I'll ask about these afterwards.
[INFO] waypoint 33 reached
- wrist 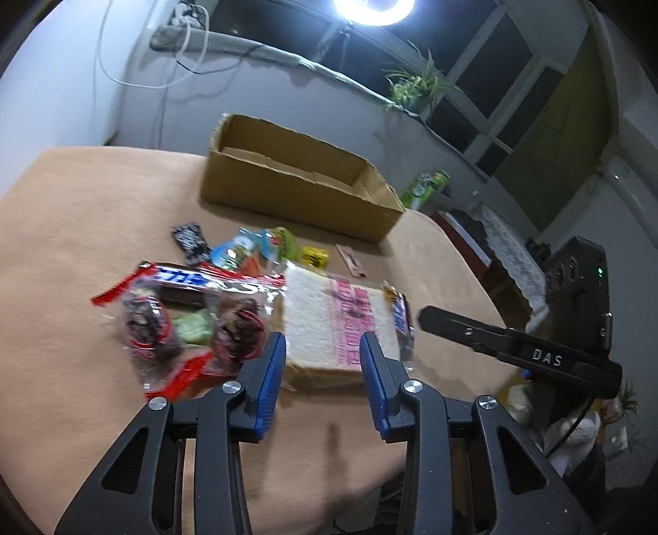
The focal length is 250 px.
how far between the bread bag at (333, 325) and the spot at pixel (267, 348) The bread bag at (333, 325) and the spot at pixel (267, 348) sit about 3.2 inches from each other.
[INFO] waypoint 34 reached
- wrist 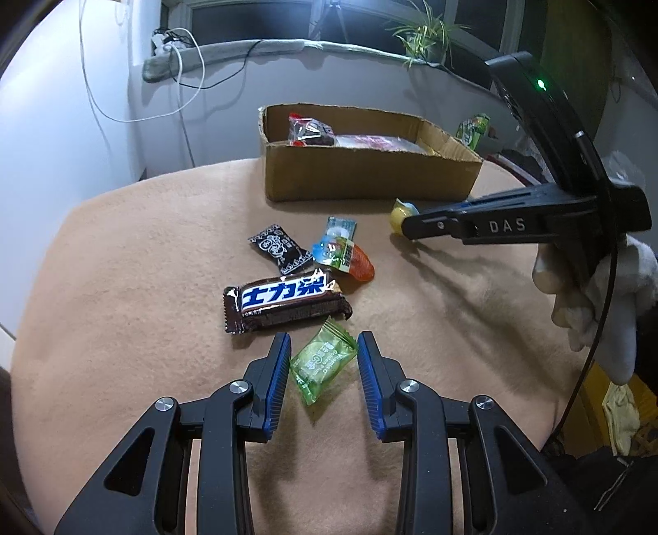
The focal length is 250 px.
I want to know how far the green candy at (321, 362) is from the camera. The camera is separated from the green candy at (321, 362) by 4.6 inches.
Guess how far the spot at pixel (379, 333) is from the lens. From where the picture was taken, the spot at pixel (379, 333) is about 6.1 inches away.
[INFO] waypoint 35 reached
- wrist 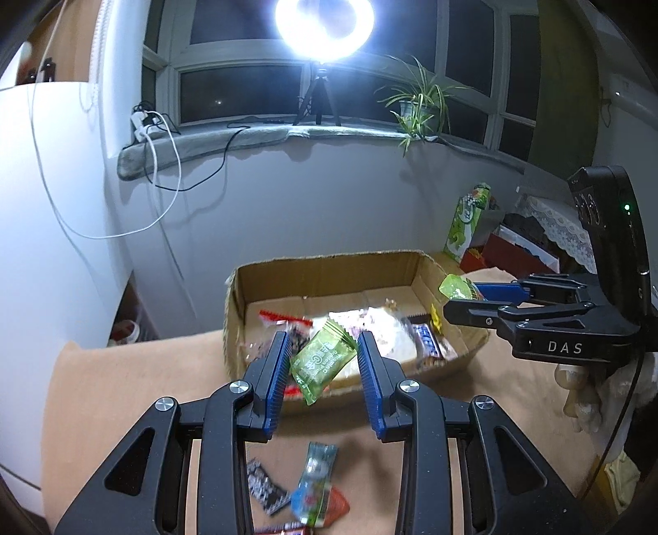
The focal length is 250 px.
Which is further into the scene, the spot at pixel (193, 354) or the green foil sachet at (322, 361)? Between the green foil sachet at (322, 361) and the spot at pixel (193, 354), the one that lies farther from the camera is the spot at pixel (193, 354).
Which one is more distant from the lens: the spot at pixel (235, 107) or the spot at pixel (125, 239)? Of the spot at pixel (235, 107) and the spot at pixel (125, 239), the one with the larger depth is the spot at pixel (235, 107).
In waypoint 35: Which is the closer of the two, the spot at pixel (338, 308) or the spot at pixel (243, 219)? Of the spot at pixel (243, 219) and the spot at pixel (338, 308), the one nearer the lens is the spot at pixel (338, 308).
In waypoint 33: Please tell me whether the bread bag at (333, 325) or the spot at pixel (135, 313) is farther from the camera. Between the bread bag at (333, 325) and the spot at pixel (135, 313), the one lying at greater depth is the bread bag at (333, 325).
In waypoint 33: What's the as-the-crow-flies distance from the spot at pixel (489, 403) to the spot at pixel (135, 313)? As the crow flies, the spot at pixel (489, 403) to the spot at pixel (135, 313) is 6.9 inches.
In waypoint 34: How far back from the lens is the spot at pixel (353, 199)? Seen from the camera, the spot at pixel (353, 199) lies at a depth of 10.1 inches.
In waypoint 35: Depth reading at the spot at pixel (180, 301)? The depth of the spot at pixel (180, 301) is 27.2 inches.
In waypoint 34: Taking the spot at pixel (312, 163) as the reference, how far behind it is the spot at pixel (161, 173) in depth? Relative to the spot at pixel (312, 163), the spot at pixel (161, 173) is further back by 15.3 inches.
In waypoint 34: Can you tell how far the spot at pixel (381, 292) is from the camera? The spot at pixel (381, 292) appears at a camera distance of 7.0 inches.
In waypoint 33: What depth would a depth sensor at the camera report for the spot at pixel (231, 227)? Seen from the camera, the spot at pixel (231, 227) lies at a depth of 9.9 inches.
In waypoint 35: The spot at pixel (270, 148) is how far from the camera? The spot at pixel (270, 148) appears at a camera distance of 21.5 inches.
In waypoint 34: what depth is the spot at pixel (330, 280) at The spot at pixel (330, 280) is at a depth of 6.2 inches.
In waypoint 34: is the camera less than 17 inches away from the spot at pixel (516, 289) yes
